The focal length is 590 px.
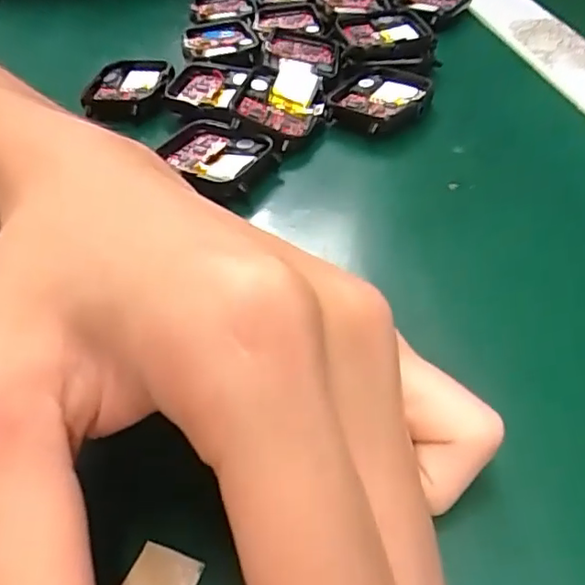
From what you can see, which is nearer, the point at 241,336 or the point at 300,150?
the point at 241,336

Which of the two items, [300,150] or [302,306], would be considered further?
[300,150]

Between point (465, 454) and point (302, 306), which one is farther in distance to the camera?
point (465, 454)

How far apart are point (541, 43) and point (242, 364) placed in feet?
0.962

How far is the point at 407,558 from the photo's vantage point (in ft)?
0.312

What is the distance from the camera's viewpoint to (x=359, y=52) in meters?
0.278

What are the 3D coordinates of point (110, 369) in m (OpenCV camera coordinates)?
(-0.031, 0.013, 0.102)

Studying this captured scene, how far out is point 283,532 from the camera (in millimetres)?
83

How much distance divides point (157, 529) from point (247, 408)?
70 mm

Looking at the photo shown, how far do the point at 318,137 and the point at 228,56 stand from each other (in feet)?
0.291

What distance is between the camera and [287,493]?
83 mm

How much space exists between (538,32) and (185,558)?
0.311 metres

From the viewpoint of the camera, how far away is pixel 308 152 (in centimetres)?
24.9

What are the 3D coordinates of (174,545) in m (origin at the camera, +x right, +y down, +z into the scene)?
(-0.027, 0.057, 0.137)

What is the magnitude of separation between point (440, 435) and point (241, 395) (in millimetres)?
64

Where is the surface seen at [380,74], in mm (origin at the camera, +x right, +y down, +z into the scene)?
(41, -101, 270)

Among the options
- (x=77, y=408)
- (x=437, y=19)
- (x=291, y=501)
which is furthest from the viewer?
(x=437, y=19)

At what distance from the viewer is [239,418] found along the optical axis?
0.084 m

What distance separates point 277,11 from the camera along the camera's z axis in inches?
13.27

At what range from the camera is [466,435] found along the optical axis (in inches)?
5.10

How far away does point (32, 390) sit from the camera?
0.102 meters

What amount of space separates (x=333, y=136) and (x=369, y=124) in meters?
0.016

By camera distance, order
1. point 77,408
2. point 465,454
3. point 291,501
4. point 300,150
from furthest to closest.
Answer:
point 300,150 > point 465,454 > point 77,408 > point 291,501
